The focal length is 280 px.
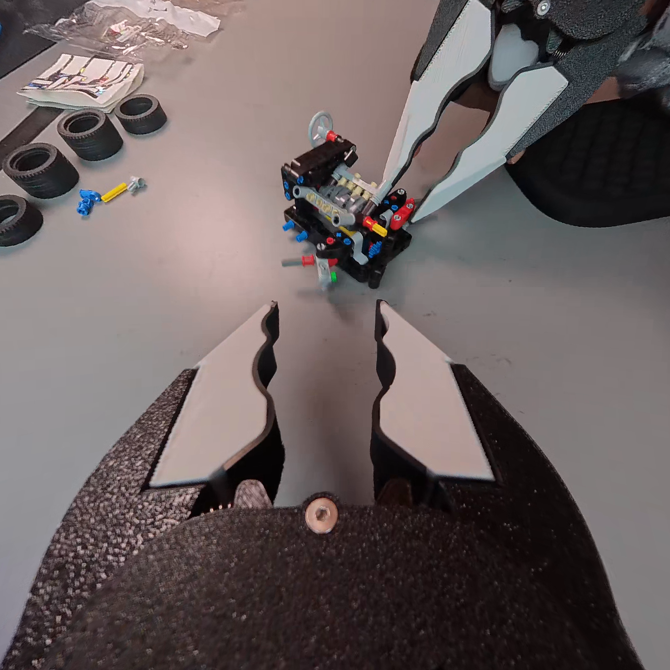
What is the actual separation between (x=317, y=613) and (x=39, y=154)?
37.8cm

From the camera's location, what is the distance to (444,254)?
0.706 feet

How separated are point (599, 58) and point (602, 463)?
0.213 meters

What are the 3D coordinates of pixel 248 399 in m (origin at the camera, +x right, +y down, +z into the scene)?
(-0.025, 0.018, 0.081)

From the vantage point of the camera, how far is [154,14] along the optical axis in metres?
0.348

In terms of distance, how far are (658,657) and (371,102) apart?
0.435 m

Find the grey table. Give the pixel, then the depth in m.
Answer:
[181, 308], 0.200 m

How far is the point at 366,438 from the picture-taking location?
0.163m

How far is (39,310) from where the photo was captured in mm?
200

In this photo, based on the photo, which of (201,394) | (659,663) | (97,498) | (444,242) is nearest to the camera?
(97,498)

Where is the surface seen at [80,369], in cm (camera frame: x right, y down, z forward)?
(-16.5, 2.2, 18.2)

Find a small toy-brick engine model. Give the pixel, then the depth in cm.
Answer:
(337, 210), 18.5 cm

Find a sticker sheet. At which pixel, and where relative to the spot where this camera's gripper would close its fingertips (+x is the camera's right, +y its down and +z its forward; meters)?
(83, 81), offset (-0.269, -0.257, 0.148)

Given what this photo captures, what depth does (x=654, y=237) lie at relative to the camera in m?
0.217

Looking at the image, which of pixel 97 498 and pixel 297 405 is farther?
pixel 297 405

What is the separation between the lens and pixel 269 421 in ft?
0.244

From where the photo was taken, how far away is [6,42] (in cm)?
31.8

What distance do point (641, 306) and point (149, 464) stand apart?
0.948 feet

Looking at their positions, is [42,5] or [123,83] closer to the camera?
[123,83]

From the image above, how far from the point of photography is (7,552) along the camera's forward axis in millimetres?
143
